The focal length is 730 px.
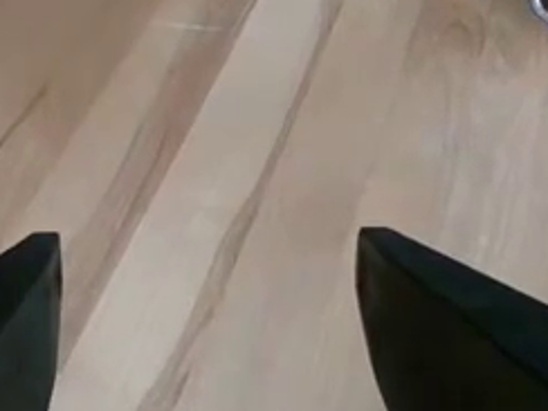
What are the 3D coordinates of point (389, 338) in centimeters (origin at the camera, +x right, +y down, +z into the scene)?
(1.4, 1.6, 9.7)

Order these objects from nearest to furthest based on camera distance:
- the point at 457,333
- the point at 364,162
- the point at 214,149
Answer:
1. the point at 457,333
2. the point at 214,149
3. the point at 364,162

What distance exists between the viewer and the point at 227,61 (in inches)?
15.35

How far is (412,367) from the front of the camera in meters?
0.093

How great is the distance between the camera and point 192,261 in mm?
330

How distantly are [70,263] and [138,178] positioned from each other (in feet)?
0.179

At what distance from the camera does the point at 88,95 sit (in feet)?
1.118

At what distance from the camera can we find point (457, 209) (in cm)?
41.6

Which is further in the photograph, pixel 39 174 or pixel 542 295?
pixel 542 295

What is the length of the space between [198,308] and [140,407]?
5.0 cm

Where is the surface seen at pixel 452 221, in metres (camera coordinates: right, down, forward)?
(0.091, 0.007, 0.411)

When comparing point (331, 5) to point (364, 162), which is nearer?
point (364, 162)

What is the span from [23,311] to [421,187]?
0.350 meters

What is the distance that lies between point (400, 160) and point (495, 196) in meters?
0.060

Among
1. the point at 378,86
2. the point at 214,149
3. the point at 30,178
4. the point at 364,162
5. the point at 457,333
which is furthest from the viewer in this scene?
the point at 378,86

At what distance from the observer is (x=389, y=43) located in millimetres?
452

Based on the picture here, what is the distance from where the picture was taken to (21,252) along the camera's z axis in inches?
3.68

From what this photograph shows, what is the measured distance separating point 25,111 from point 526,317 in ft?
0.925

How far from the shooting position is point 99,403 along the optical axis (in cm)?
28.5

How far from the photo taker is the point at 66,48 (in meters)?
0.346

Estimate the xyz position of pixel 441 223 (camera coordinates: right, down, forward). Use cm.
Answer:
(8.5, 0.8, 40.7)

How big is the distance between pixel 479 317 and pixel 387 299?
0.016 meters

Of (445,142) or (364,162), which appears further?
(445,142)
